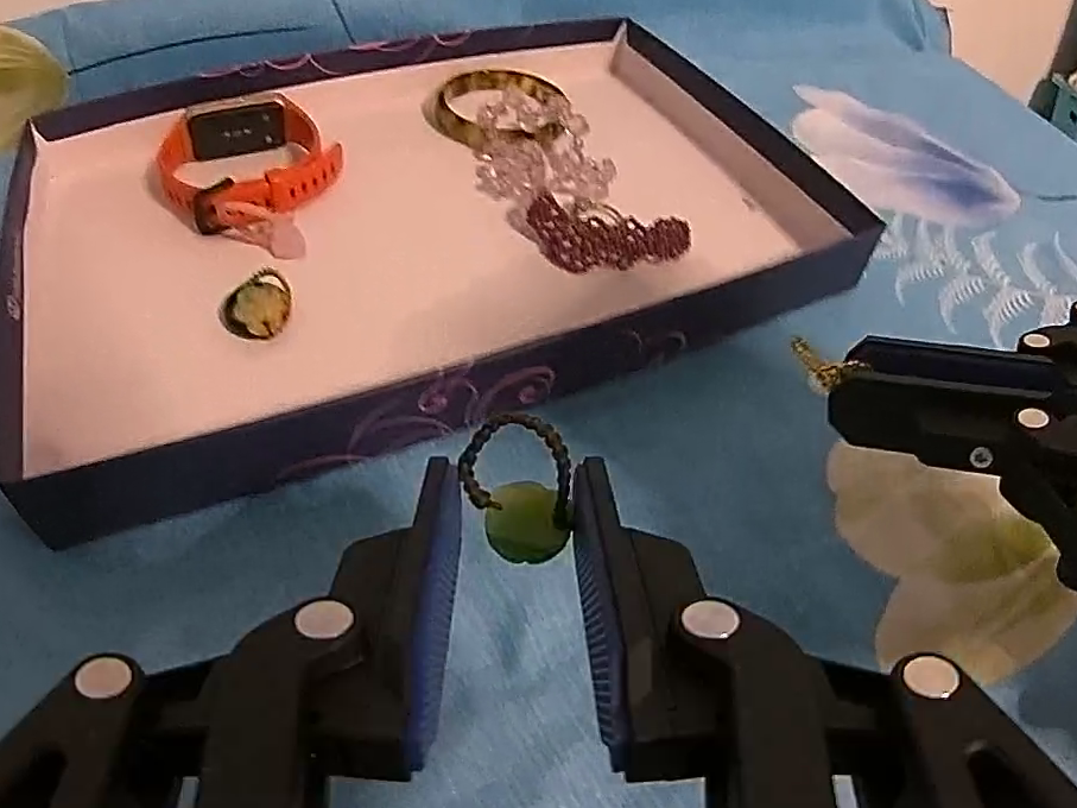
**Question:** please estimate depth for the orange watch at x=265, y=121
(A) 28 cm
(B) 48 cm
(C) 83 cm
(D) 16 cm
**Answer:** A

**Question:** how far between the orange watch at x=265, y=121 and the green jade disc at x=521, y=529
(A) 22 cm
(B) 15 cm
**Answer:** A

